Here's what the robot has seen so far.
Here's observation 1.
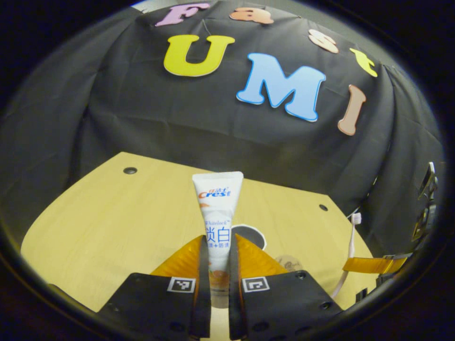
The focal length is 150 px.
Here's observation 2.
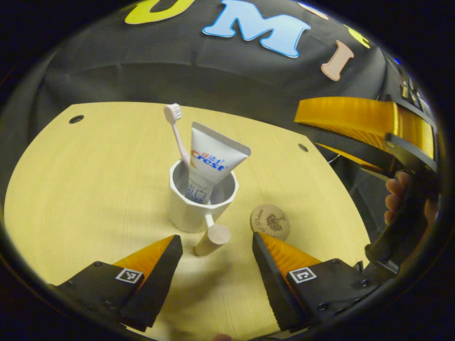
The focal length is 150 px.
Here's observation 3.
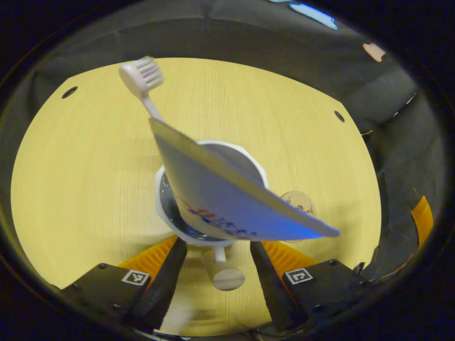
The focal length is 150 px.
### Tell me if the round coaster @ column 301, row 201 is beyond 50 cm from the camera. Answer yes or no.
no

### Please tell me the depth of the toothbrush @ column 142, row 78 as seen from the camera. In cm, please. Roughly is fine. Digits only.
5

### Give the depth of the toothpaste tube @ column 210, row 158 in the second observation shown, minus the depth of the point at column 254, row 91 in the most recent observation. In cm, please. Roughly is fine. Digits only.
-21

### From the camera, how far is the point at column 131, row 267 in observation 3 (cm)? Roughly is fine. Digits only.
7

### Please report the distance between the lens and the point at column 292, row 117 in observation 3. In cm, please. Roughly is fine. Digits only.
33

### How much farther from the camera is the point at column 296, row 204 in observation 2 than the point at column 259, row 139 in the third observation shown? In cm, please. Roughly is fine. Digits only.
9

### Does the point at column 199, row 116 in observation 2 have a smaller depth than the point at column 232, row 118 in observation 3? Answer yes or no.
no

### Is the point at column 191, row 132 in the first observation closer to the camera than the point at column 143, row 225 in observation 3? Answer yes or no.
no

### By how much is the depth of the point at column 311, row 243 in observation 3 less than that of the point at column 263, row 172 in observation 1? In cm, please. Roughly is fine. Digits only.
46

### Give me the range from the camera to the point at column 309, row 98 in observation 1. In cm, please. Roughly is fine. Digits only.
52

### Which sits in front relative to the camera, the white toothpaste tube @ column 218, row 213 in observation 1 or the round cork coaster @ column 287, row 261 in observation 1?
white toothpaste tube

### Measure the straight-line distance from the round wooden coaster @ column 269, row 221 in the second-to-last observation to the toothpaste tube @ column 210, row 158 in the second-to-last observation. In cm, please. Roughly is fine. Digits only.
24

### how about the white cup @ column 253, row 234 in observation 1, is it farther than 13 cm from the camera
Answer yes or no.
yes

